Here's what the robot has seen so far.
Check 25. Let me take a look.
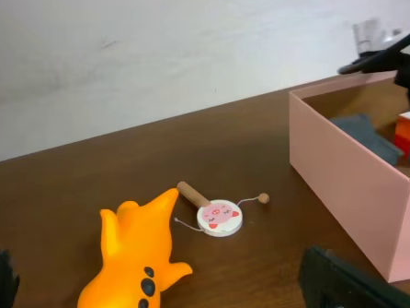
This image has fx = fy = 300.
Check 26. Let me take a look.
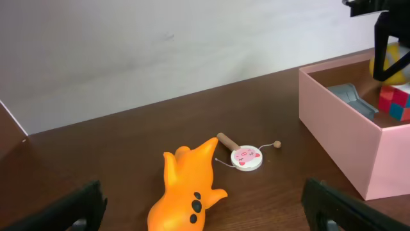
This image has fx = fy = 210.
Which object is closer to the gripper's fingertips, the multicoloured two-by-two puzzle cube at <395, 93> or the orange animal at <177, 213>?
the orange animal

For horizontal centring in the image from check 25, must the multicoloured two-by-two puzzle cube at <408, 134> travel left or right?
left

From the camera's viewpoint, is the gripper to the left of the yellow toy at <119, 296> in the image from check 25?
no

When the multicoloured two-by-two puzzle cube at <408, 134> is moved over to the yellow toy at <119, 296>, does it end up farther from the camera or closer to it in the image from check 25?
closer

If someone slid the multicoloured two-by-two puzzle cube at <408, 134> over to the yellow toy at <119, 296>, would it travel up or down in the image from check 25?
down

